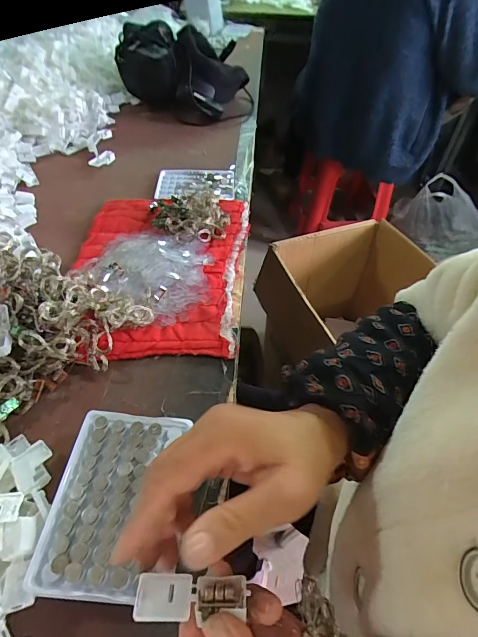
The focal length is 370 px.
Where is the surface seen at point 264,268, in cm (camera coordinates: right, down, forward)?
(6.4, -12.5, 91.8)

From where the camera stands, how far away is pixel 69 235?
1.839 ft

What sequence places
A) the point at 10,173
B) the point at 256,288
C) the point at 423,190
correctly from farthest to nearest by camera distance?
the point at 423,190 > the point at 256,288 > the point at 10,173

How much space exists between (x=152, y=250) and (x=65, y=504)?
0.31 meters

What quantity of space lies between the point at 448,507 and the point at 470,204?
5.393 feet

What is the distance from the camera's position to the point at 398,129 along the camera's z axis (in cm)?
117.0

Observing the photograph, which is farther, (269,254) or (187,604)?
(269,254)

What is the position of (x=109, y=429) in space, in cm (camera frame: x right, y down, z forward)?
(-11.2, 9.6, 31.8)

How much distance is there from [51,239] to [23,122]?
0.36m

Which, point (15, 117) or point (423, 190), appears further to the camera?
point (423, 190)

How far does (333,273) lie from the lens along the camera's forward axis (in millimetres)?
1032

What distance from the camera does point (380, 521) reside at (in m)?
0.22

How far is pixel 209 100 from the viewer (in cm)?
81.6

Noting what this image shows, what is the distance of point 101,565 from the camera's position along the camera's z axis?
0.25 meters

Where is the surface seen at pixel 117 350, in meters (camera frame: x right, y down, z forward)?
(-0.132, 0.035, 0.404)

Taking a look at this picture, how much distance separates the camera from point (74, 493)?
11.12 inches

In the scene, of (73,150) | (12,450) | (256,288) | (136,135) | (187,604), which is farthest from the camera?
(256,288)

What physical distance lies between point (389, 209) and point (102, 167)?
127.2cm

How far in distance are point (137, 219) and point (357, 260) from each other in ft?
2.19

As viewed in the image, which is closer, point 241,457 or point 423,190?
point 241,457

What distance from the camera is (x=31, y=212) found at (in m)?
0.56

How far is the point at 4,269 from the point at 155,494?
0.33m

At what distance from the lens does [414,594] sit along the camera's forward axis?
18.6 cm
